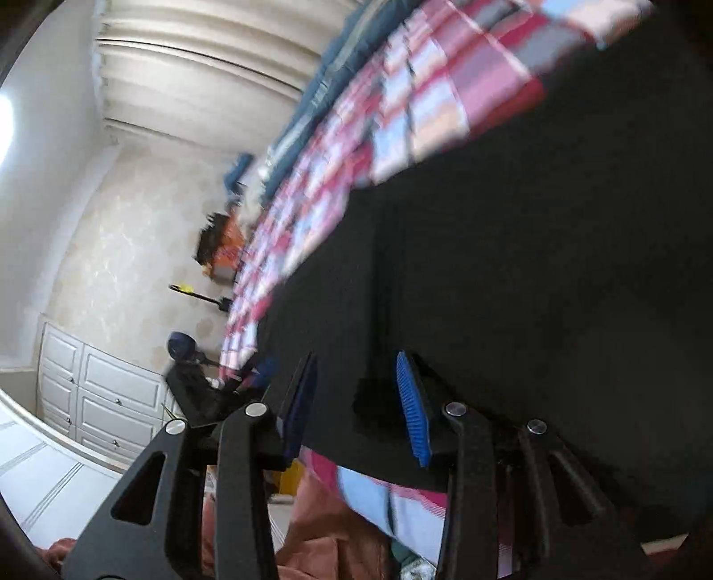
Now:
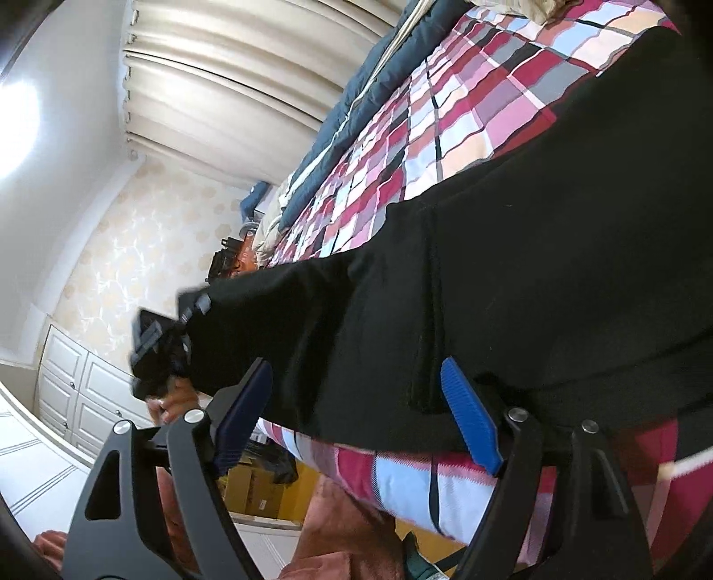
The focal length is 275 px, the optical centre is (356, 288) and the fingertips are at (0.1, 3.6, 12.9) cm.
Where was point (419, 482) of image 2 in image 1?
[376, 495]
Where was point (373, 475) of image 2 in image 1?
[339, 480]
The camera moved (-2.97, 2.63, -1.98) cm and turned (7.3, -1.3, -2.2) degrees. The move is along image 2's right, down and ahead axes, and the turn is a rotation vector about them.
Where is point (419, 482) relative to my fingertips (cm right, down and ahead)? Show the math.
Match in image 1: (376, 495)
Lens distortion: too large to triangulate
Depth ≈ 14.3 cm
Right of the camera ≈ 4.1 cm
Down from the camera ≈ 12.6 cm
Offset = (right, down, depth) − fingertips = (4.1, 12.6, 14.3) − (0.1, 3.6, 12.9) = (4.0, 9.0, 1.4) cm
Between the fingers? no
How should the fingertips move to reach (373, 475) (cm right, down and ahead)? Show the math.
Match in image 1: (339, 480)
Lens distortion: too large to triangulate
Depth ≈ 18.4 cm
Right of the camera ≈ 1.3 cm
Down from the camera ≈ 15.1 cm
Offset = (right, down, depth) − fingertips = (1.3, 15.1, 18.4) − (0.1, 3.6, 12.9) = (1.2, 11.5, 5.5) cm
Between the fingers? no
